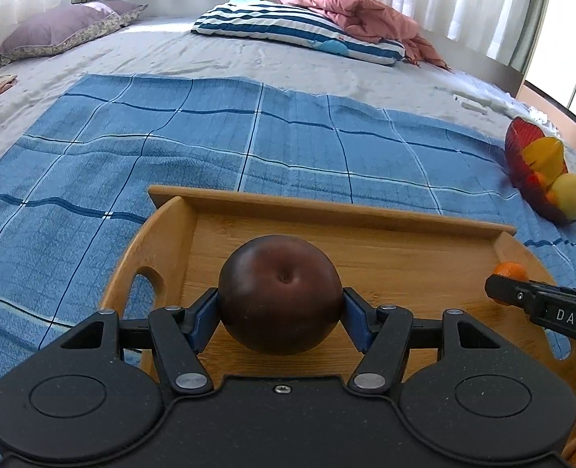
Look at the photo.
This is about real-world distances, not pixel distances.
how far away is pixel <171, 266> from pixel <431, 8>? 166.2 cm
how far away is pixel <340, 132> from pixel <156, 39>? 74.5 cm
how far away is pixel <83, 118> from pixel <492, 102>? 113.5 cm
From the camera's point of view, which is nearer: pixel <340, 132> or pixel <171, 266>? pixel <171, 266>
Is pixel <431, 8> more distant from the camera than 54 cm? yes
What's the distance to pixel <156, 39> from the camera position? 73.2 cm
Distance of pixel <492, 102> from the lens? 80.2 cm
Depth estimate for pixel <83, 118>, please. 30.8 cm
